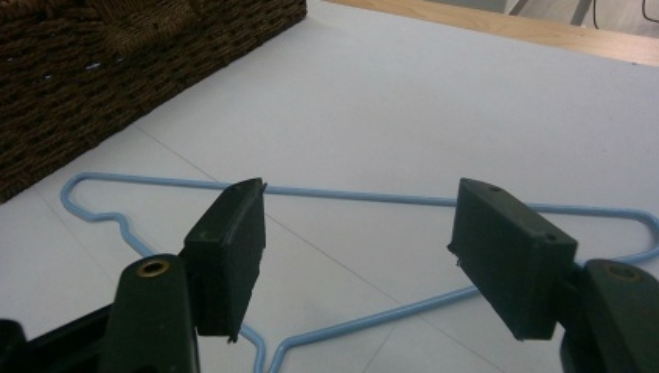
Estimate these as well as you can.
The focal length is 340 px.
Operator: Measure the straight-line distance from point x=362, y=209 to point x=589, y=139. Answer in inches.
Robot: 6.7 inches
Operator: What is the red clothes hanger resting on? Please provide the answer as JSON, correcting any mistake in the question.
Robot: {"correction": "The clothes hanger is light blue, not red.", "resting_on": "a white surface"}
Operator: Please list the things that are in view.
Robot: Hanger, woven basket, gripper fingers, white surface
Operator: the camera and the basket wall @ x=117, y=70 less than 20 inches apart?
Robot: Yes
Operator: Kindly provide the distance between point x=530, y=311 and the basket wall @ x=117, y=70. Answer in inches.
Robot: 13.2 inches
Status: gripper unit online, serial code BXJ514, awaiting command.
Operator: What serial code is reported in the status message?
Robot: The reported serial code is BXJ514.
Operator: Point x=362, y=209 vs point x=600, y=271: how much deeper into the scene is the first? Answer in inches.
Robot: 6.1 inches
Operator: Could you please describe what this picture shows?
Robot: The picture shows two dark gripper fingers above a light blue clothes hanger lying on a white surface, with a brown woven basket at the upper left.
